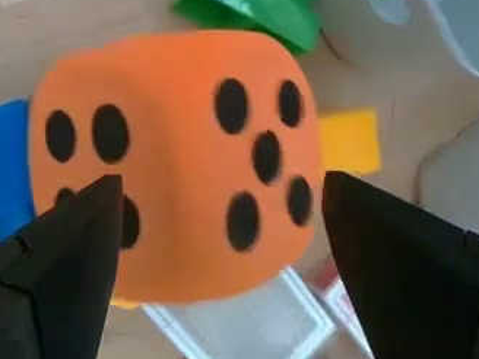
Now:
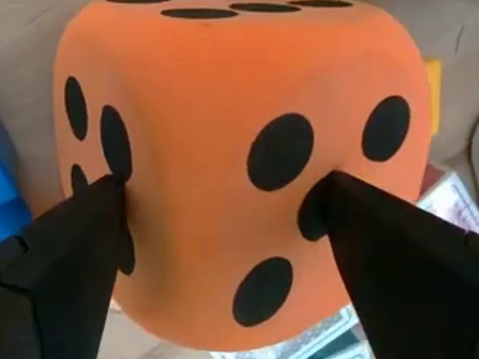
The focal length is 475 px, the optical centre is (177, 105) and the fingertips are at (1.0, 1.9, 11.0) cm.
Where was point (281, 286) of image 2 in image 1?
[254, 217]
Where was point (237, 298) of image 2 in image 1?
[228, 223]
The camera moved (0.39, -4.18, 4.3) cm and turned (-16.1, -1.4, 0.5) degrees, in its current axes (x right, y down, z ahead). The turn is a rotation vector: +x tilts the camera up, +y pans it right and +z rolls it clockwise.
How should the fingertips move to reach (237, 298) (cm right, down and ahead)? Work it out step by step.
Same point in image 1: (228, 223)
Lens distortion: small
Without the rotation = (228, 223) rotated by (16.1, 1.4, -0.5) degrees = (239, 87)
Shift in y = 87 - 298 = -211 px
Pixels from centre = 87 - 105 = -18 px
Depth = (focal length × move down - pixels from centre × move ahead) / shift = (475 × (-4.18) - (-18) × 4.3) / (-211) = (-1985.5 - (-77.4)) / (-211) = -1908.1 / (-211) = 9.0 cm
Right of the camera = (x - centre x) × depth / focal length = (237 - 177) × 9.0 / 475 = 1.1 cm
Down from the camera = (y - centre y) × depth / focal length = (298 - 105) × 9.0 / 475 = 3.7 cm
Offset = (right, down, depth) - fingertips = (1.1, 3.7, 9.0) - (1.0, 1.9, 11.0) = (0.1, 1.8, -2.0) cm
Between the fingers? maybe
